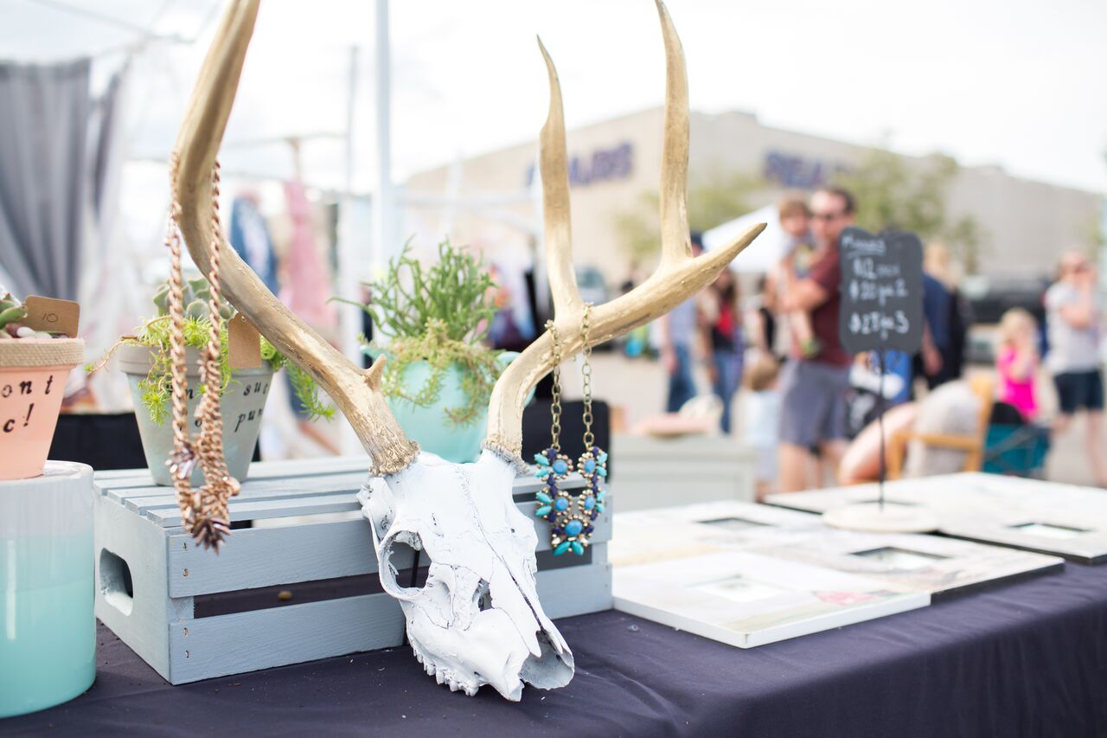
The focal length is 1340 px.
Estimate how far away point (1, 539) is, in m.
1.050
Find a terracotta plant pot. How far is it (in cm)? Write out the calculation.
Pixel: (232, 406)
Edges: (131, 398), (260, 426)
Size in the image = √((260 − 131)² + (426 − 398)²) = 132 px
Physical size ≈ 12.5 cm
Depth = focal length × physical size / size in the image = 1340 × 12.5 / 132 = 126.9 cm
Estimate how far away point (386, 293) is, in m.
1.415
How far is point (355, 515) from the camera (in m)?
1.235
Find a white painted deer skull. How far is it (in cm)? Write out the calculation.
Pixel: (466, 575)
Edges: (415, 460), (521, 693)
Size in the image = √((521 − 415)² + (693 − 460)²) = 256 px
Physical size ≈ 21.4 cm
Depth = focal length × physical size / size in the image = 1340 × 21.4 / 256 = 112.0 cm
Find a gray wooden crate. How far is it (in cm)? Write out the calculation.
Pixel: (268, 560)
Edges: (99, 577), (609, 564)
Size in the image = √((609 − 99)² + (577 − 564)²) = 510 px
Physical size ≈ 45.3 cm
Depth = focal length × physical size / size in the image = 1340 × 45.3 / 510 = 119.0 cm
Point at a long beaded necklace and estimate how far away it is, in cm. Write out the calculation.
Pixel: (208, 414)
Edges: (175, 152), (205, 548)
Size in the image = √((205 − 175)² + (548 − 152)²) = 397 px
Physical size ≈ 31.1 cm
Depth = focal length × physical size / size in the image = 1340 × 31.1 / 397 = 105.0 cm
